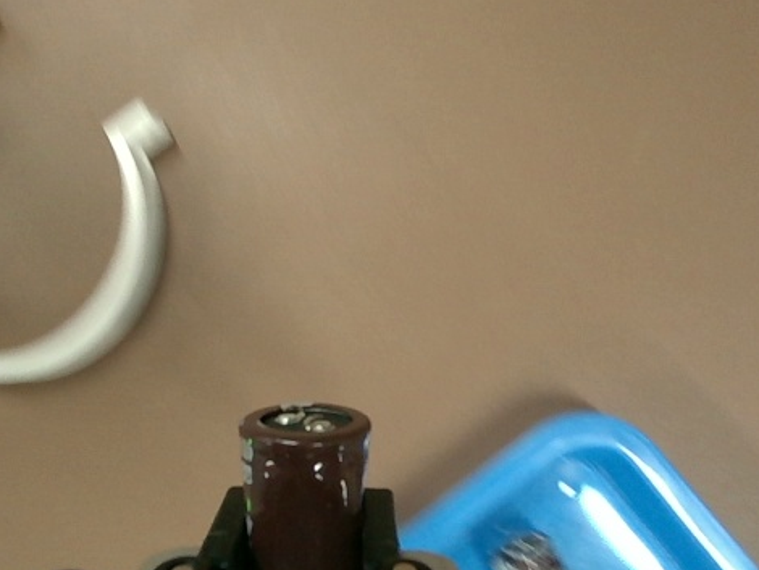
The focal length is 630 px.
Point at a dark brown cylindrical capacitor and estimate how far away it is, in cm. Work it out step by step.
Position in the image: (304, 452)
Edges: (252, 547), (360, 547)
Size in the image = 360 - 252 = 108 px
True size ≈ 2.3 cm
Distance = focal length * true size / size in the image = 630 * 2.3 / 108 = 13.4 cm
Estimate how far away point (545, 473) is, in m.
0.291
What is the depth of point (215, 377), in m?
0.331
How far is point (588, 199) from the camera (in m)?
0.317
